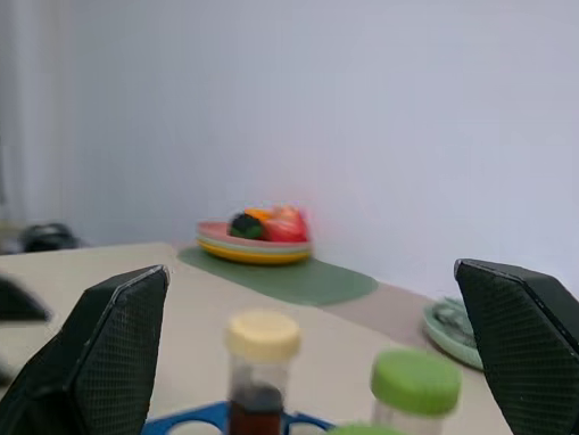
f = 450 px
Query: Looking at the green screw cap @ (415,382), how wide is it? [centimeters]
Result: Probably around 3.1 cm.
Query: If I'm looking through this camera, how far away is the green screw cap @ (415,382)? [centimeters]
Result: It's roughly 16.6 cm from the lens.
